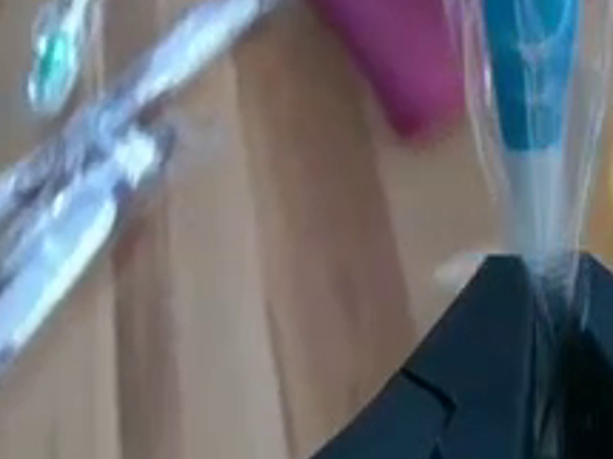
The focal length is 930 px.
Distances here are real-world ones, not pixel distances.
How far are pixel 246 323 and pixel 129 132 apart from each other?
7.6 cm

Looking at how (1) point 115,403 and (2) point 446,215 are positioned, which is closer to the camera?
(1) point 115,403

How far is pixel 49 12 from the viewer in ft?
1.13

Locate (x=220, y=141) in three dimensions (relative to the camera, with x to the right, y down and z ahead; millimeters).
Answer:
(-27, -30, 318)

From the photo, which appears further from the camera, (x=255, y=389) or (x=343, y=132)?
(x=343, y=132)

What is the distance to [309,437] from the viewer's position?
270 millimetres

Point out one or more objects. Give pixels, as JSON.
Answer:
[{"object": "wrapped blue toothbrush", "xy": [526, 220]}]

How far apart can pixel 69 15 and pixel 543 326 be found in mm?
289

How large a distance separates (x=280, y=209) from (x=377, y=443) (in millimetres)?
243

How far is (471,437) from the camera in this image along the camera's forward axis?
2.52 inches

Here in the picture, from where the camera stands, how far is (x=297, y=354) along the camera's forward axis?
0.925 feet

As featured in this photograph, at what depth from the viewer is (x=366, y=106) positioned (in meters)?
0.33

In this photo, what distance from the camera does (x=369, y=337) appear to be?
284 millimetres

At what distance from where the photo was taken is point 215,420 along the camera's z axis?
272mm

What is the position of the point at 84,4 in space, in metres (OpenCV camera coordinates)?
(-0.079, -0.082, 0.345)

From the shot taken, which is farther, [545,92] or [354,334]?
[354,334]

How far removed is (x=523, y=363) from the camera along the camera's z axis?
0.245ft

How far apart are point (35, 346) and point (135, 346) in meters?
0.03
